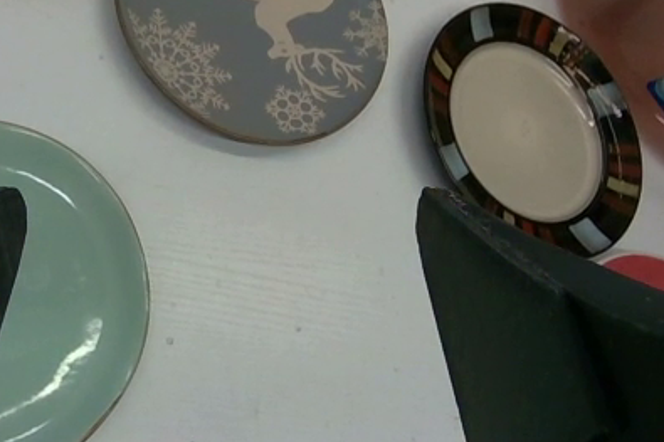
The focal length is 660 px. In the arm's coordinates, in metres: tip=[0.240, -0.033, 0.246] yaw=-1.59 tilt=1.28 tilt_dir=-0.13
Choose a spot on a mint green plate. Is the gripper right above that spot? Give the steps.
Mint green plate: at (64, 288)
Going straight down, the gripper lands at: (80, 309)
Offset right in the picture: about -0.009 m
Offset up in the picture: about 0.012 m
Picture right, in the arm's axes = (cos(yaw), sin(yaw)) = (cos(-1.59), sin(-1.59)) = (-0.019, -1.000)
Picture up, in the arm's axes = (-sin(yaw), cos(yaw)) = (1.000, -0.019)
Move = offset right * picture right + offset up * picture up = -0.009 * (-0.019, -1.000) + 0.012 * (1.000, -0.019) = (0.012, 0.009) m
Goal = tip + move = (0.240, -0.033) + (0.012, 0.009) = (0.252, -0.024) m
Distance to move = sqrt(0.012^2 + 0.009^2) = 0.015 m
Lined up (within 0.02 m)? 0.015 < 0.02, so yes
